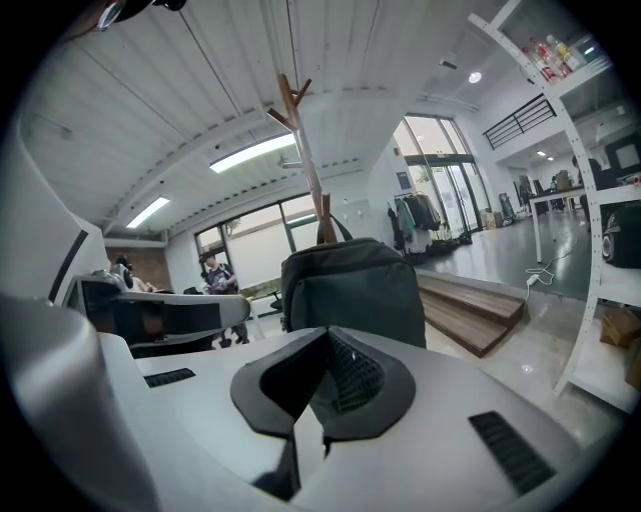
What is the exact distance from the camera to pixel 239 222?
3.421 metres

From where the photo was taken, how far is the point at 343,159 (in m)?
2.945

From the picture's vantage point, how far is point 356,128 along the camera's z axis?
1985 millimetres

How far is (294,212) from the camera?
11.542ft

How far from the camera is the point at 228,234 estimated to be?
3426 mm

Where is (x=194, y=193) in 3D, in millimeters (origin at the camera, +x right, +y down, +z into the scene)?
(-2598, -1203, 2294)

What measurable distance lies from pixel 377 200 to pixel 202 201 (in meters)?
3.932

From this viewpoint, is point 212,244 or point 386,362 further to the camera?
point 212,244

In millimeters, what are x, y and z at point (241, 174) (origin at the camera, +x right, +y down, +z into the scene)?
(-1581, -1491, 2403)

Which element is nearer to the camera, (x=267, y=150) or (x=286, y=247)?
(x=267, y=150)

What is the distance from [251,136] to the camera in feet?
5.275

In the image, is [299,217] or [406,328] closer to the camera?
[406,328]

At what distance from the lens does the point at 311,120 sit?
1.648 metres

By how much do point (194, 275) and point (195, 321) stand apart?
4.685 meters

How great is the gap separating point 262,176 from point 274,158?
603 millimetres

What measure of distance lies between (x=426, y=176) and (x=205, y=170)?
4.955 meters

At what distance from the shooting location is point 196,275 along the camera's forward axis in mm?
3243

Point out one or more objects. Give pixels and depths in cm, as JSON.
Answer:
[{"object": "backpack", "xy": [351, 289], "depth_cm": 24.7}]
